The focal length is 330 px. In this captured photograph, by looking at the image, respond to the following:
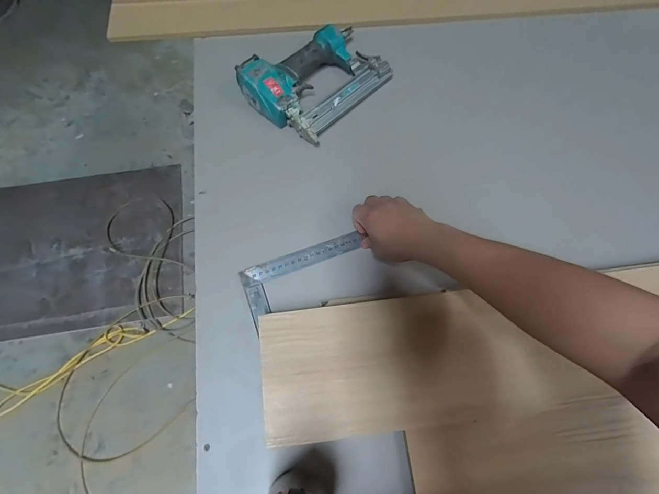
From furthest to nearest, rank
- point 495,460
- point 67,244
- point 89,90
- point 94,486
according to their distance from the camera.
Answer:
point 89,90, point 67,244, point 94,486, point 495,460

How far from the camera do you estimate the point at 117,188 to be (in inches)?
56.34

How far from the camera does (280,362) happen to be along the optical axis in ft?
1.343

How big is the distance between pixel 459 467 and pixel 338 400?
16.1cm

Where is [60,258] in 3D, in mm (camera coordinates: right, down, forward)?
(-1068, 45, 1327)

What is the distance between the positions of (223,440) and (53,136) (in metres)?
1.738

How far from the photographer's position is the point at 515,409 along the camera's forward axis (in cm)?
40.8

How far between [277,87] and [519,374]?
529 mm

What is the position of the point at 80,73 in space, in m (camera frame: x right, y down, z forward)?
(-1.205, -0.840, 1.616)

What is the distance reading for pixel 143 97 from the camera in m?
1.566

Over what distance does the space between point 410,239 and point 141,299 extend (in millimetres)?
1216

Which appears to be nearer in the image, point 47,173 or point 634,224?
point 634,224

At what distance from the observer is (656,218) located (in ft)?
3.602

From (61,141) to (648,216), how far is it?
2.349 metres

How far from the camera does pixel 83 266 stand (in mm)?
1332

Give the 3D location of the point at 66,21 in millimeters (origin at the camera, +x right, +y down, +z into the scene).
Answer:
(-1293, -1107, 1640)

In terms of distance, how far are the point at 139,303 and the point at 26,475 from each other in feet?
2.100

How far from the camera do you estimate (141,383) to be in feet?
4.036

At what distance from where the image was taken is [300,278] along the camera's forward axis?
493 millimetres

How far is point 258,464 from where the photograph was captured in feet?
1.471

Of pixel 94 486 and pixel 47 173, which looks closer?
pixel 94 486

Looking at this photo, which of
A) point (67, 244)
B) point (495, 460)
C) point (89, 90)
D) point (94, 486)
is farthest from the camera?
point (89, 90)

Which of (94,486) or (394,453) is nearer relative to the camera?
(394,453)
